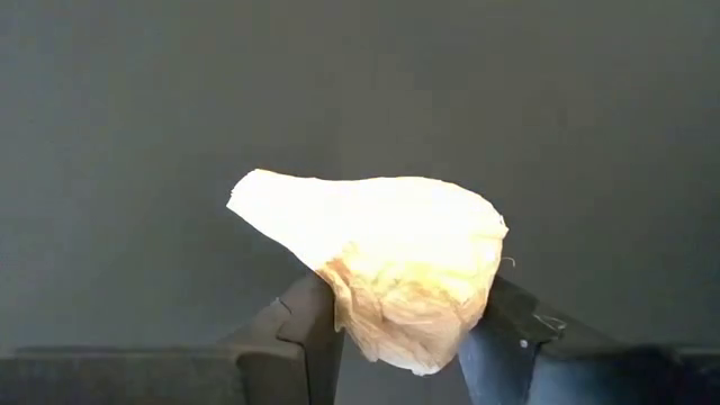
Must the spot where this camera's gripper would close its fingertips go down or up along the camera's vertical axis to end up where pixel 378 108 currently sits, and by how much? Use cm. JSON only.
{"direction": "up", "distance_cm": 6.5}

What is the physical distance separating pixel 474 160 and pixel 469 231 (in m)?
0.11

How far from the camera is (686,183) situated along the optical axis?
0.633ft

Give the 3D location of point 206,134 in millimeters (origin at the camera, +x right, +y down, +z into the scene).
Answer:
(-70, -32, 161)

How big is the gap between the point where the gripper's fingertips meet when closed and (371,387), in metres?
0.09

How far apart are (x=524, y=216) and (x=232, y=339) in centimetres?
15.8

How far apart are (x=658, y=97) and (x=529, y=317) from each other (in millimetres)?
194

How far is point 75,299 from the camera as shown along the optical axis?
15.4cm

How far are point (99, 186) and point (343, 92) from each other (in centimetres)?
11.4

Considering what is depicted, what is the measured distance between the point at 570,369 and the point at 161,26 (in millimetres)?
190

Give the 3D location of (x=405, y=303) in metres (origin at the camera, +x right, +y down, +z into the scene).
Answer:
(0.009, 0.020, 0.074)

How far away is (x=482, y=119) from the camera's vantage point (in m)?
0.18

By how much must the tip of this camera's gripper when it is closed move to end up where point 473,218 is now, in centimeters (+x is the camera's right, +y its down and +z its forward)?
(1.5, -1.6, -2.8)

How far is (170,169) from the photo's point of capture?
159 millimetres

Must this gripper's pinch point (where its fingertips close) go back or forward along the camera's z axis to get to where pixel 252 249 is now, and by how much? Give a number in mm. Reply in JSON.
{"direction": "forward", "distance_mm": 54}

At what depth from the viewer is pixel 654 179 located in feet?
0.62

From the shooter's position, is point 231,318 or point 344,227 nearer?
point 344,227

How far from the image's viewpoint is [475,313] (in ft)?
0.25

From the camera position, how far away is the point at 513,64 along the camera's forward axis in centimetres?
18.0

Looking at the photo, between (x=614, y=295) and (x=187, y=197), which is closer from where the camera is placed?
(x=187, y=197)

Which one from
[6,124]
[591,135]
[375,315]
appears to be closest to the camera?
[375,315]

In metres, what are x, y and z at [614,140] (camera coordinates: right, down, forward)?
(0.131, -0.034, 0.187)

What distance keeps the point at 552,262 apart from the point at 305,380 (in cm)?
16.1

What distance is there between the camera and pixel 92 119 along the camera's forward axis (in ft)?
0.51

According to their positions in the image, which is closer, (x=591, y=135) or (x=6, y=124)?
(x=6, y=124)

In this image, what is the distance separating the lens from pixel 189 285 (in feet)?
0.53

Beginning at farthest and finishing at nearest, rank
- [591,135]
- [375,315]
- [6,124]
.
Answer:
[591,135], [6,124], [375,315]
